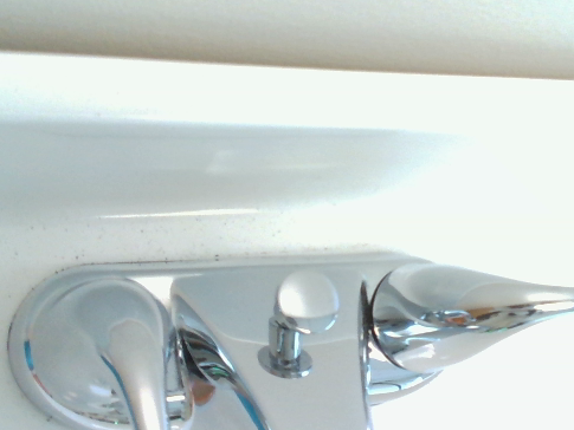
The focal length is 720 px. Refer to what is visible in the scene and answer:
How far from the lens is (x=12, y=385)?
218mm

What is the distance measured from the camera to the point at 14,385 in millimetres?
219

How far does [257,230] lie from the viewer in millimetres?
256

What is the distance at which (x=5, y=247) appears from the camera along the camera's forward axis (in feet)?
0.732

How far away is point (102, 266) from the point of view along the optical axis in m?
0.231

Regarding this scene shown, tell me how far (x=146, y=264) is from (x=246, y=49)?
8.5 cm

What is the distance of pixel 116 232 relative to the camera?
23.7cm

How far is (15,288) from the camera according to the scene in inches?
8.77

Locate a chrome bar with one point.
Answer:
[147, 425]

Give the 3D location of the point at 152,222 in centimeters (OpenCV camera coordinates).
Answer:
(-4.5, 0.3, 24.2)

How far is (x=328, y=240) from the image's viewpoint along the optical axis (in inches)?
10.52

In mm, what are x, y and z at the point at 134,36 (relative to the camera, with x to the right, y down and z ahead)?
(-51, -60, 243)
